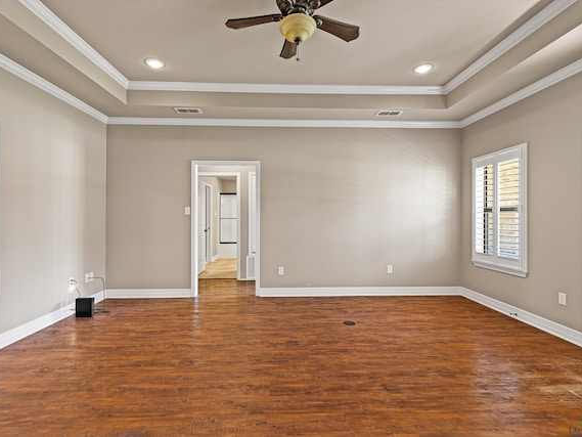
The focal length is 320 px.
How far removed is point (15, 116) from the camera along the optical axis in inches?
121

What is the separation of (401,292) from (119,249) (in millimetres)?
4373

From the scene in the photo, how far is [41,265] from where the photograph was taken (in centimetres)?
345

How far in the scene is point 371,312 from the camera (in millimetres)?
4130

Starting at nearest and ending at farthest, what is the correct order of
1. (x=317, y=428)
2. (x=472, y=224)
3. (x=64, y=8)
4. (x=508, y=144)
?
1. (x=317, y=428)
2. (x=64, y=8)
3. (x=508, y=144)
4. (x=472, y=224)

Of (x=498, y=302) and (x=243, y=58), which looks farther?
(x=498, y=302)

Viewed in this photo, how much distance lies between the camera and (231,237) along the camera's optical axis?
9.58 metres

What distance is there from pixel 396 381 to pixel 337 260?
2588mm

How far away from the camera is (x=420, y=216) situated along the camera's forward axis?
5.00 meters

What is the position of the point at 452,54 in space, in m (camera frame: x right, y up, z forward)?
(1.74, 1.76, 3.43)

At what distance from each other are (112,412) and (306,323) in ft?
6.99

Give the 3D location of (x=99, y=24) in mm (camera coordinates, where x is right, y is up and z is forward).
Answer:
(-1718, 1744, 2827)

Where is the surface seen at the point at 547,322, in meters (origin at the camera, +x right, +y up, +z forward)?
(2.78, -1.13, 3.45)

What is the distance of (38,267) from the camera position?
11.2 ft

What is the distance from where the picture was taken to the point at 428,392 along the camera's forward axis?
227cm

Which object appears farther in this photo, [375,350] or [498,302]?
[498,302]

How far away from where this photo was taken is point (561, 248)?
332 centimetres

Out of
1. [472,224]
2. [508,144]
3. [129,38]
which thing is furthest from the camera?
[472,224]

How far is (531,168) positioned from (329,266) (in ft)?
9.29

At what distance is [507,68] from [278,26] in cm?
233

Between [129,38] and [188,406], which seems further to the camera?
[129,38]

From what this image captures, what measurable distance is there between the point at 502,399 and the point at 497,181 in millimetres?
2958

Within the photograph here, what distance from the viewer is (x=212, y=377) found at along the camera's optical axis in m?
2.47
